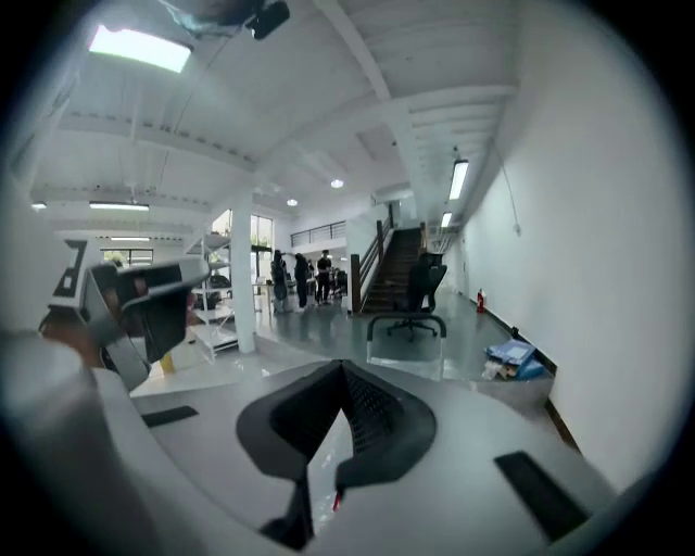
### Range to pixel (403, 244)?
5.25 m

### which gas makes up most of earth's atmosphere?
nitrogen

### Answer this for the image: pixel (303, 140) closer to the camera than the cart handle at pixel (403, 316)? (Y/N)
N

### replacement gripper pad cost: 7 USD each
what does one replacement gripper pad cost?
One replacement gripper pad costs 7 USD.

### Depth-wise, pixel (361, 275) or pixel (472, 154): which comes first?
pixel (472, 154)

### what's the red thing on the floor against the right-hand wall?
a fire extinguisher

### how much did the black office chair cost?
I can't tell the chair's price from a photo.

### Could you estimate how far pixel (200, 326) is from the camera?
2.89 m

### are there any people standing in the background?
Yes, a few people

